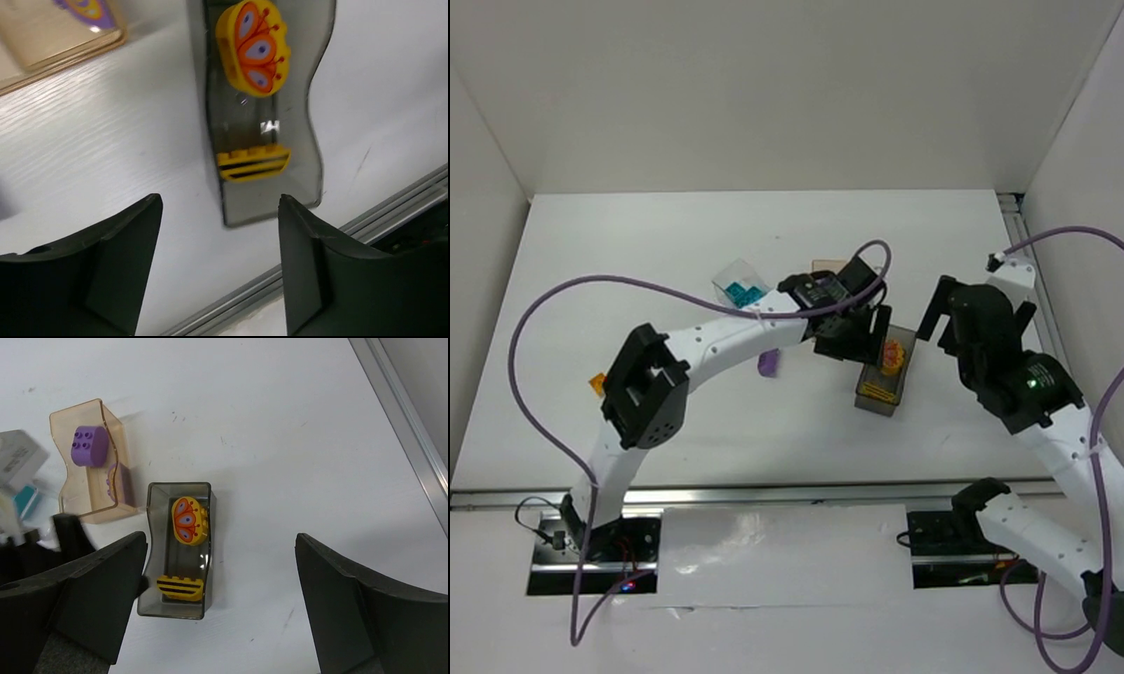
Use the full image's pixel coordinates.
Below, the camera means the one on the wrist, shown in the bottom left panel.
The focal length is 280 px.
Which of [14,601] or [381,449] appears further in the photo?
[381,449]

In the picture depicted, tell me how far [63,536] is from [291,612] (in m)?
0.280

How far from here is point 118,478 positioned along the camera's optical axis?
372mm

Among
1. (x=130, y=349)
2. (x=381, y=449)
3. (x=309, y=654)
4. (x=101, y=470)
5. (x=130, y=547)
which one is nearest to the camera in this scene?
(x=130, y=547)

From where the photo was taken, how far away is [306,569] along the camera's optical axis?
0.420ft

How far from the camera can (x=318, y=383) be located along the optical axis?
411 millimetres

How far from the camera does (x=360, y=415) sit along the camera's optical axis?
393mm

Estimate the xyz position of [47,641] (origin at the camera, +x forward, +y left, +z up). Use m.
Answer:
(0.071, 0.048, -0.036)

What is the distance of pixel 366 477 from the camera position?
0.375m

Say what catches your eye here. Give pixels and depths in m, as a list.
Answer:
- amber bin (80, 488): 0.427 m
- smoky grey bin (185, 560): 0.383 m
- yellow butterfly brick (189, 521): 0.357 m
- yellow striped brick (179, 585): 0.345 m

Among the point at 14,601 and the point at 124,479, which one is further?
the point at 124,479

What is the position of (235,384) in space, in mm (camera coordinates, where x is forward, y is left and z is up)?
(428, -8, 187)

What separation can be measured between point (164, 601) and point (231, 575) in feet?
0.325

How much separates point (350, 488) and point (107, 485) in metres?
0.357

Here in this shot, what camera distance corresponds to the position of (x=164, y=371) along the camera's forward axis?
1.473 feet

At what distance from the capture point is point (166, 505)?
0.393m

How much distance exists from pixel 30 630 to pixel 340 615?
0.087 meters

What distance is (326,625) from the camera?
101 millimetres
